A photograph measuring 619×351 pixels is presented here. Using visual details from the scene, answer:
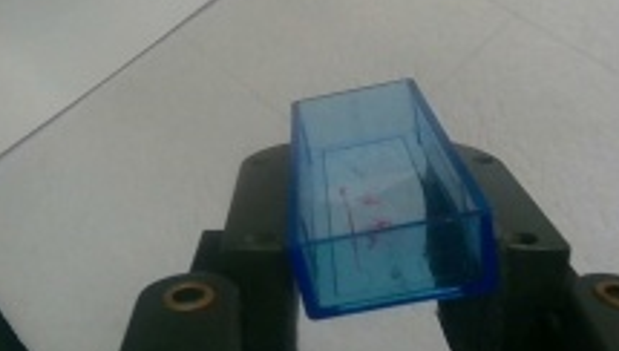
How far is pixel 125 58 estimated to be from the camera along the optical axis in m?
0.239

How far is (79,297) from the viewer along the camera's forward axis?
0.191 m

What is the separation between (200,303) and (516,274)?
0.121ft

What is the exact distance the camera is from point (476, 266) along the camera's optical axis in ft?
0.250

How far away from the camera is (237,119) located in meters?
0.220

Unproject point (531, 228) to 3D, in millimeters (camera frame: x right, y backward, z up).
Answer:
(27, -77, -7)

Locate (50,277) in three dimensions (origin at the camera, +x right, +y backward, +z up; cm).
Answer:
(-8.1, -19.5, -3.2)

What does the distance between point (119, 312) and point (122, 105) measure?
0.079 metres

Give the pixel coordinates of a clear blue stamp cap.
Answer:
(387, 197)

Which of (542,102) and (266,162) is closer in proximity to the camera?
(266,162)

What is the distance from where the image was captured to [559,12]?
0.232m

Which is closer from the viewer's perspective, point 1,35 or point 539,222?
point 539,222

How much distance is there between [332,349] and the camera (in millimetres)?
177

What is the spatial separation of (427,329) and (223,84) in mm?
113

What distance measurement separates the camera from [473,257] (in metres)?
0.076

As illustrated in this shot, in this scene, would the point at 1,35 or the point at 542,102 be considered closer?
the point at 542,102

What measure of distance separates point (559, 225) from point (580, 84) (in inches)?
2.21

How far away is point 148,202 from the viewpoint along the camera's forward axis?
0.206 m
